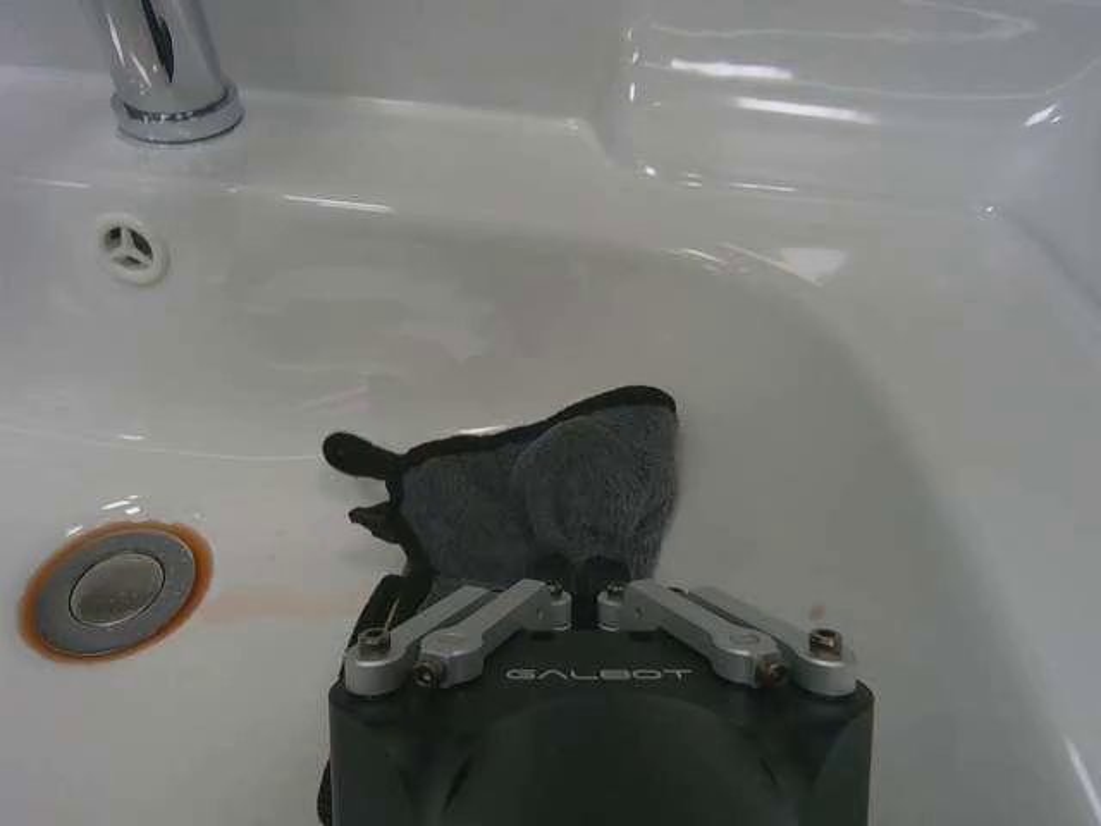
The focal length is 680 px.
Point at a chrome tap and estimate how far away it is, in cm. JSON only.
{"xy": [162, 67], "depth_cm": 26.7}
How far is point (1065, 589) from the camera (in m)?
0.17
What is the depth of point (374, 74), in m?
0.32
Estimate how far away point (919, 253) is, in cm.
26.8
